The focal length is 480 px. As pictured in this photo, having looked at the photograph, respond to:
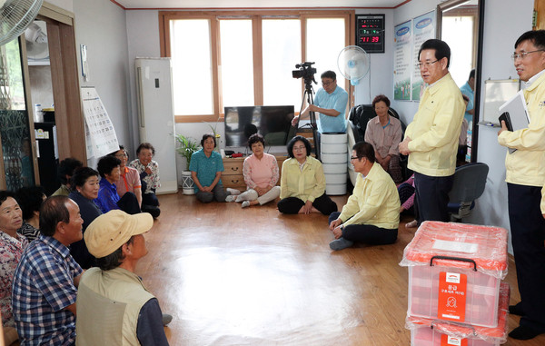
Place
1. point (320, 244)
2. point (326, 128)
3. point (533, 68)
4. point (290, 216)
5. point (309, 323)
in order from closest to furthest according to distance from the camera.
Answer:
point (533, 68)
point (309, 323)
point (320, 244)
point (290, 216)
point (326, 128)

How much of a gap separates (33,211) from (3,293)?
2.11 ft

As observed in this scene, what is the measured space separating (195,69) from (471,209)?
14.4 feet

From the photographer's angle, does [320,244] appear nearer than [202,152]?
Yes

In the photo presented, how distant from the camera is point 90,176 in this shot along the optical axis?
3.23 metres

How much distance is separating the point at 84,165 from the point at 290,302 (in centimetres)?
268

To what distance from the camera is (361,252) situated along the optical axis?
13.0 feet

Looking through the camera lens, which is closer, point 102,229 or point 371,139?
point 102,229

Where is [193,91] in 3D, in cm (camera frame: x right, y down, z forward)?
(-115, -118, 691)

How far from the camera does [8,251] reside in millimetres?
2480

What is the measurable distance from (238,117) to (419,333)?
4.79 meters

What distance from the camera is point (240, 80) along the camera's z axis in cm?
695

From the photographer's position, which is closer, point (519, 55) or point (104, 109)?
point (519, 55)

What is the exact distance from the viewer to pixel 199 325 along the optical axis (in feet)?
9.04

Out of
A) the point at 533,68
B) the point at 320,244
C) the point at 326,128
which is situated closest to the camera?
the point at 533,68

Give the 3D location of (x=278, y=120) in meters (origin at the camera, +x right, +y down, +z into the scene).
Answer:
(0.08, -0.73, 6.63)

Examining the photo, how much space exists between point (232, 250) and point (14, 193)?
1771mm

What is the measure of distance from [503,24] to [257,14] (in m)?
3.71

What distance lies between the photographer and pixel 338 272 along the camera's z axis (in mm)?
3523

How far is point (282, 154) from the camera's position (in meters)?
6.77

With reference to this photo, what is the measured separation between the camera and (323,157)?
5.98 m

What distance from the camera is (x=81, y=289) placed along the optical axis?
155 centimetres

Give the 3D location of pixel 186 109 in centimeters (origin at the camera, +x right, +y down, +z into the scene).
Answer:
(-124, -92, 693)
